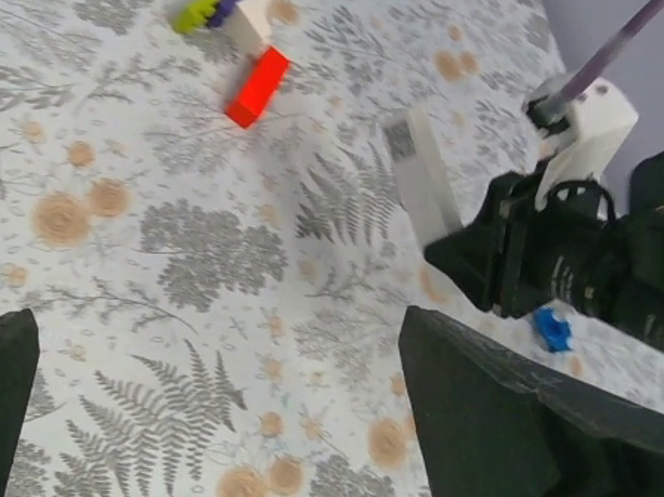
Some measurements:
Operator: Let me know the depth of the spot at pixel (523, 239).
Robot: approx. 41.4 centimeters
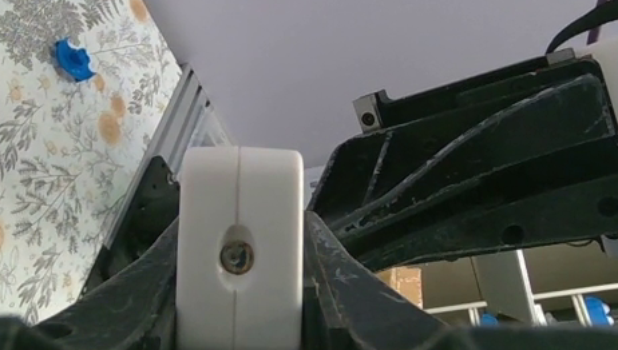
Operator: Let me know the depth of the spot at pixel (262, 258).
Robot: approx. 9.0 centimeters
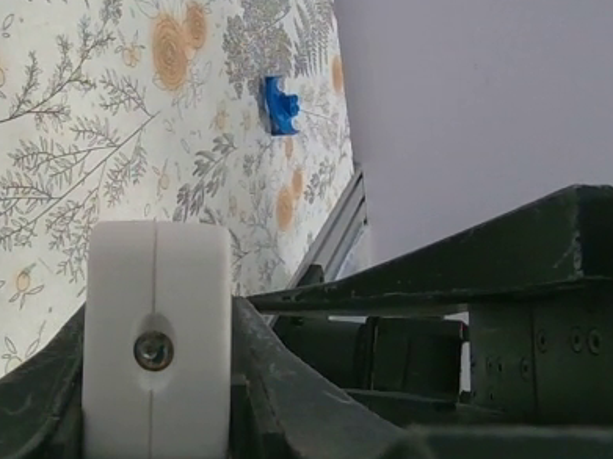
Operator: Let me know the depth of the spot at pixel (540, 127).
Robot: approx. 76.6 centimeters
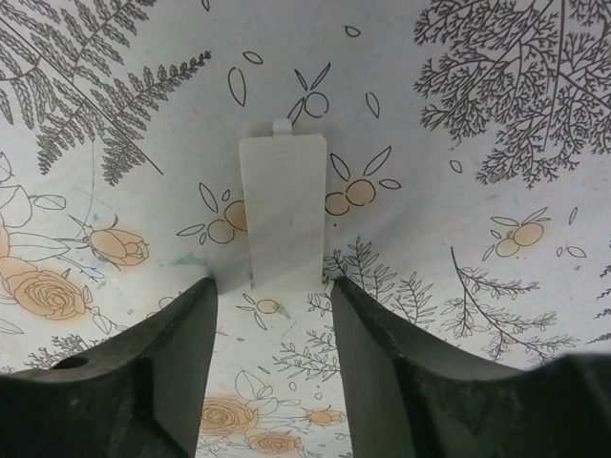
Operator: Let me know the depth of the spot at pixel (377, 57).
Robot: approx. 10.3 centimeters
